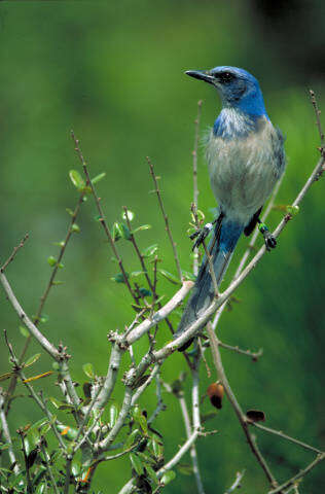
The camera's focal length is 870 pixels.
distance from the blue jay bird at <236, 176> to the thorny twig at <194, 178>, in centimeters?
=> It comes to 11.9 cm.
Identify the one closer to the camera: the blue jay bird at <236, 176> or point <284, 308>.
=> Point <284, 308>, by the look of it.
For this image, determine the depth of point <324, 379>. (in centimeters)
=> 69.1 cm, roughly.
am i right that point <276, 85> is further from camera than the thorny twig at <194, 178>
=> Yes.
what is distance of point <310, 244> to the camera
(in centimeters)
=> I'd estimate 71.8 cm.
